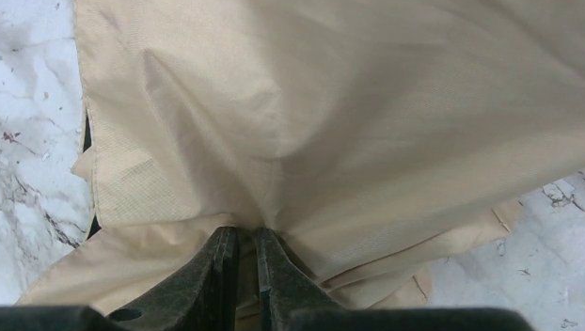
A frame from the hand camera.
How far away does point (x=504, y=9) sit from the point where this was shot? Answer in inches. approx. 4.4 inches
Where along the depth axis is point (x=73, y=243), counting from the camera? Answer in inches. approx. 7.3 inches
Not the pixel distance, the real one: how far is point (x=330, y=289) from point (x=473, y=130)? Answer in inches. approx. 2.5 inches
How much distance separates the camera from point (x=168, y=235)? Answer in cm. approx. 13.9 centimetres
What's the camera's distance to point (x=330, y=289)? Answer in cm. approx. 13.2 centimetres
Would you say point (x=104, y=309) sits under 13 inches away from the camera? yep
